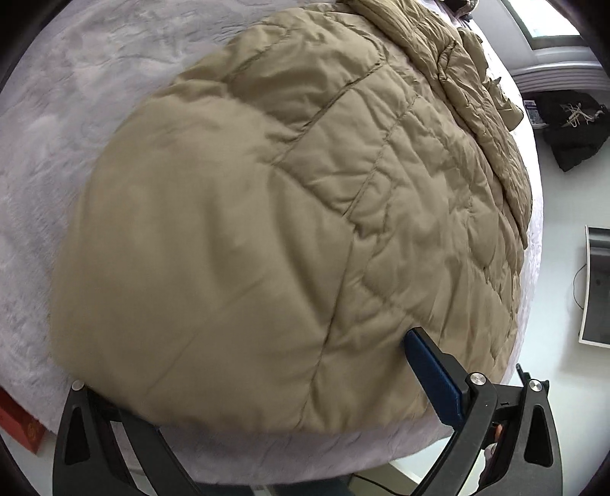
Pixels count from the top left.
Give me the depth of the surface at 428,74. Give it in cm. Format: JSON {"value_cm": 16.0}
